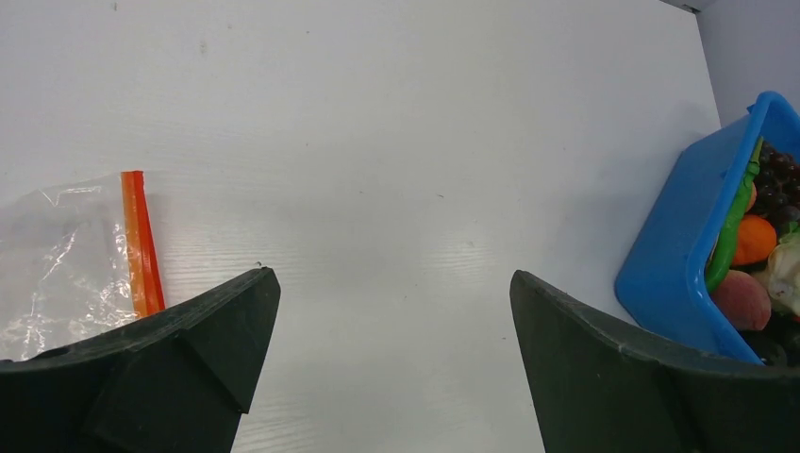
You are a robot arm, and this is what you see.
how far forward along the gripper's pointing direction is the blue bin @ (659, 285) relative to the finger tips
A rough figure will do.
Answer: about 0.16 meters
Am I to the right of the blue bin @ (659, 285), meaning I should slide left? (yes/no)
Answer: no
